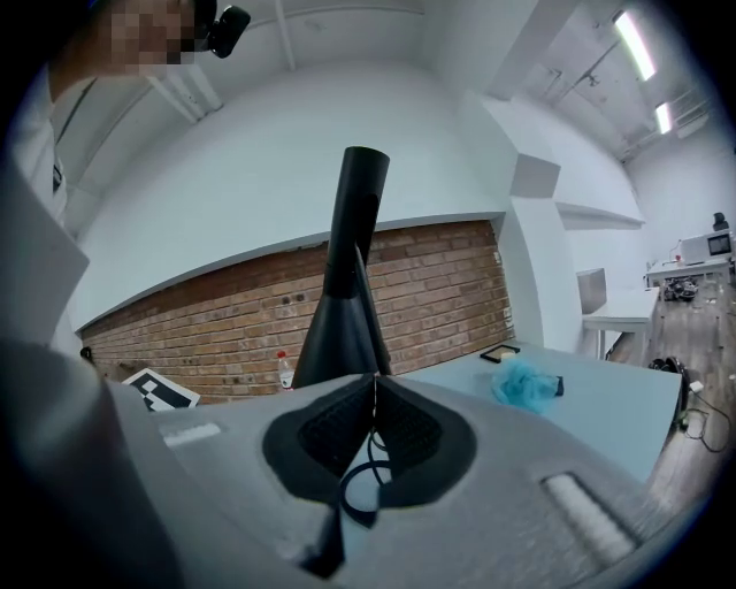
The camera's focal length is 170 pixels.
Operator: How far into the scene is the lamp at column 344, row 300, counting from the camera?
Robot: 188 mm
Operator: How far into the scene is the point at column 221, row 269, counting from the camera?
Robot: 742 mm
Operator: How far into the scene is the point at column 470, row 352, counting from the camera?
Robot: 782 mm
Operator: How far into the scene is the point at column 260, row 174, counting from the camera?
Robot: 652 mm
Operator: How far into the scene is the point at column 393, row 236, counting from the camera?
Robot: 798 mm
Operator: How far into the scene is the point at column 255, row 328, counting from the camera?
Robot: 737 mm
